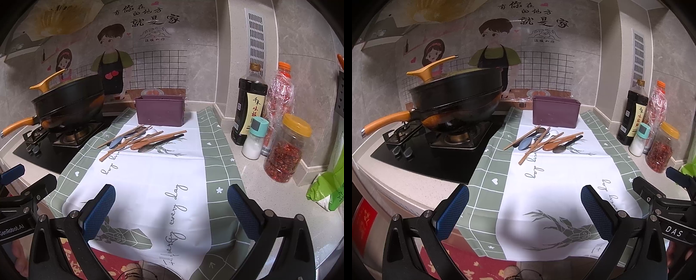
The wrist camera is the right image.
distance from the purple box located at x=556, y=112 to the white cloth located at x=556, y=179 is roughly 11.3 inches
Measured point to point, the surface at x=462, y=142 and the surface at x=458, y=177 are 6.0 inches apart.
Relative to the camera, the purple box located at x=556, y=112 is deeper than the white cloth located at x=556, y=179 by 7.8 inches.
The surface at x=559, y=95 sits 24.6 inches from the camera.
The estimated distance from the surface at x=481, y=155 to the surface at x=532, y=254 is 11.2 inches.
The z-distance from the camera to the surface at x=542, y=141 is 16.9 inches.
The surface at x=458, y=177 has a depth from the camera of 11.4 inches.
Of the surface at x=532, y=254 and the surface at x=481, y=155, the lower depth value goes to the surface at x=532, y=254.
